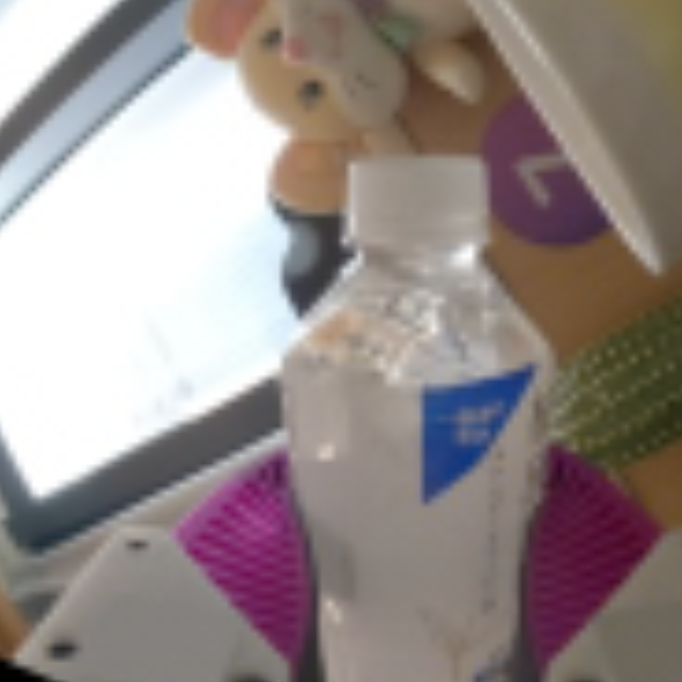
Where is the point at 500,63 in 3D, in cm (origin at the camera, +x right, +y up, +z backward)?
(11.6, 20.0, -43.2)

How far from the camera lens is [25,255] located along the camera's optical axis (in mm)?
1454

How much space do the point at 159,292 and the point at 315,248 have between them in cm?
80.6

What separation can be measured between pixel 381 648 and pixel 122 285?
4.321 feet

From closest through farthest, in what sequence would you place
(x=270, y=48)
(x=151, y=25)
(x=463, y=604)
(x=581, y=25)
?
(x=581, y=25)
(x=463, y=604)
(x=270, y=48)
(x=151, y=25)

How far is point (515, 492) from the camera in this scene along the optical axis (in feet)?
0.370

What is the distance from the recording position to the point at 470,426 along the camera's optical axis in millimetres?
106

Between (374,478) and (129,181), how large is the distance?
1333 mm

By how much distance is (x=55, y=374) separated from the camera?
1.447 meters

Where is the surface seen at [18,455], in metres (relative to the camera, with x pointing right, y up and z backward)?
(-0.847, -0.347, -1.547)

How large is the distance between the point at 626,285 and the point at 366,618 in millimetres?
386

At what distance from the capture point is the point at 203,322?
1269 mm

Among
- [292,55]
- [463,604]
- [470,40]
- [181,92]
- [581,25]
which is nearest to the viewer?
[581,25]

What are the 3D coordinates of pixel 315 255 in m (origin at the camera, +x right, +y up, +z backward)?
(-0.024, 0.076, -0.582)

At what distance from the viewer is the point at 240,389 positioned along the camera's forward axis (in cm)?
114.2

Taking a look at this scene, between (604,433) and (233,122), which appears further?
(233,122)

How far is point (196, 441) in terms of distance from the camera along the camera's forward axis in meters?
1.199

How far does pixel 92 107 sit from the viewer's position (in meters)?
1.249

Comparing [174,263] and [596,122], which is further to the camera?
[174,263]

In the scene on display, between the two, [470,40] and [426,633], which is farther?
[470,40]

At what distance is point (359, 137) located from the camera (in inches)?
17.06

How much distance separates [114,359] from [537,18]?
138.1 cm

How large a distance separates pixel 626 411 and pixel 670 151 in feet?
1.010
